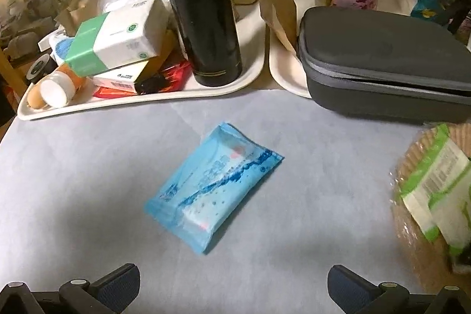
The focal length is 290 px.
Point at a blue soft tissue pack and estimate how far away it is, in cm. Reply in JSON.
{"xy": [214, 186], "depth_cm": 27.0}
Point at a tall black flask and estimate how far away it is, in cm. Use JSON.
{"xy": [202, 3], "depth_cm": 23.8}
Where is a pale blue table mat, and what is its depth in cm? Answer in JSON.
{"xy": [85, 176], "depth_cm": 31.4}
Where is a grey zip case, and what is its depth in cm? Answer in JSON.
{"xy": [389, 61], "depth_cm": 22.2}
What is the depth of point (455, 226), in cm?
19.8
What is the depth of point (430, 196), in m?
0.214
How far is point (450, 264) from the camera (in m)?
0.207
